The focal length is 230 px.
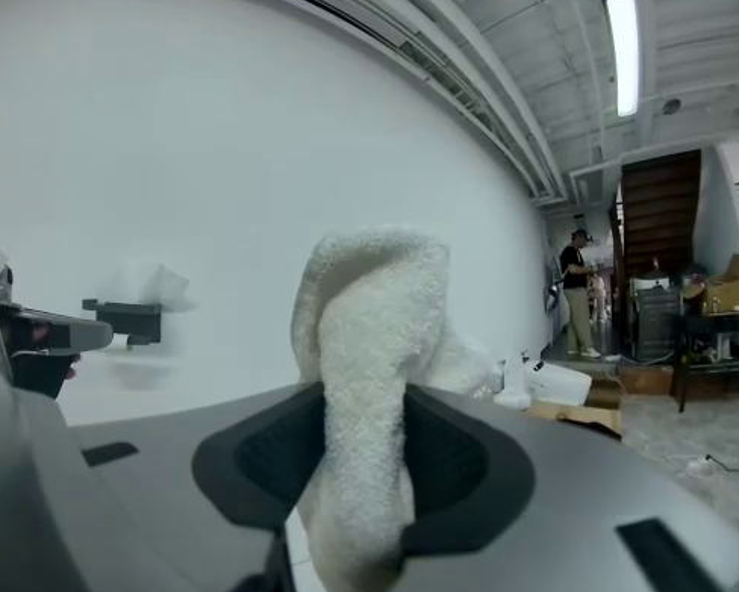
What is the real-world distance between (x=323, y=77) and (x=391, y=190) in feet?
1.916

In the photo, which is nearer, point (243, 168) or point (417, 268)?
point (417, 268)

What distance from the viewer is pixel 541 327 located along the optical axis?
2.648 meters

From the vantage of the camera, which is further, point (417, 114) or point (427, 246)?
point (417, 114)

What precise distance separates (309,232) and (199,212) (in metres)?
0.333

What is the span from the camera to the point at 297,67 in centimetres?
63.1

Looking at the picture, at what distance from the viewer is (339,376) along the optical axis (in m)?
0.100

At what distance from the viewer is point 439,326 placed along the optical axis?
11.3cm

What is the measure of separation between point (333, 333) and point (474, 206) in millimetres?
1660

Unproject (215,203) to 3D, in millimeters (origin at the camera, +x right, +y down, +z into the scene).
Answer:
(-421, -246, 518)

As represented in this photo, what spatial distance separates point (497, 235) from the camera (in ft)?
5.524

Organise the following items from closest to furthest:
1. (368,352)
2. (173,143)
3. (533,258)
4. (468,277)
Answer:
(368,352) → (173,143) → (468,277) → (533,258)

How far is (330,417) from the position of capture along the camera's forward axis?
9.8 cm

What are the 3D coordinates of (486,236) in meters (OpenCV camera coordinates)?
(0.869, -0.423, 1.544)

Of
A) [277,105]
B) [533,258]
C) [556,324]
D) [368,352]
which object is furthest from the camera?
[556,324]

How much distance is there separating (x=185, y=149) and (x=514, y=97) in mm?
1909

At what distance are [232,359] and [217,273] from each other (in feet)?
0.776

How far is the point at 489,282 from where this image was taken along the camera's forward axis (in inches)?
60.64

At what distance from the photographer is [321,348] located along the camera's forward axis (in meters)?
0.108

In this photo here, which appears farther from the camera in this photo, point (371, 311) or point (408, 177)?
point (408, 177)

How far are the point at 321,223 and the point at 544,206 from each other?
399.8cm

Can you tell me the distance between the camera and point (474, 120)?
52.89 inches

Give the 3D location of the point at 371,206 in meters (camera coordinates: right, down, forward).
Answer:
(0.010, -0.355, 0.863)
